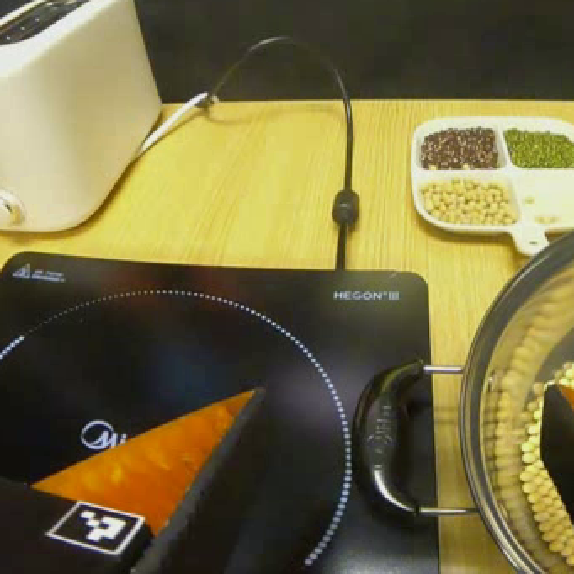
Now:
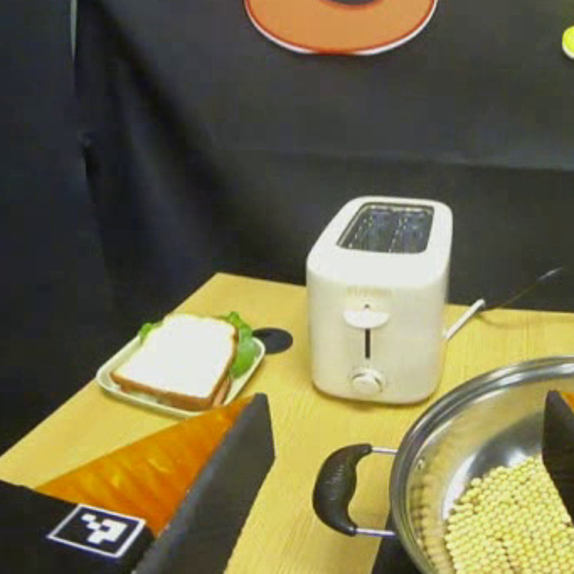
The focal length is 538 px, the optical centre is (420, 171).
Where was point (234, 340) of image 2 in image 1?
out of view
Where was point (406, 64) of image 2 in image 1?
out of view
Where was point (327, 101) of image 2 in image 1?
out of view
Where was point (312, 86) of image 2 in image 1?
out of view
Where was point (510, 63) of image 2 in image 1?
out of view
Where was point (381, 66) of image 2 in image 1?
out of view
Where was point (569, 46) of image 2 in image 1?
out of view
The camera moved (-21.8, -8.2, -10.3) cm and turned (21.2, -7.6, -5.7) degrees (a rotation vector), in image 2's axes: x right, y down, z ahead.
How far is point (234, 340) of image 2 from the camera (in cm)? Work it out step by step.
Match in image 1: out of view, so can't triangulate
Depth ≈ 44.5 cm
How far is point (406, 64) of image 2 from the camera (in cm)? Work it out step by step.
Match in image 1: out of view, so can't triangulate
Depth ≈ 66.4 cm
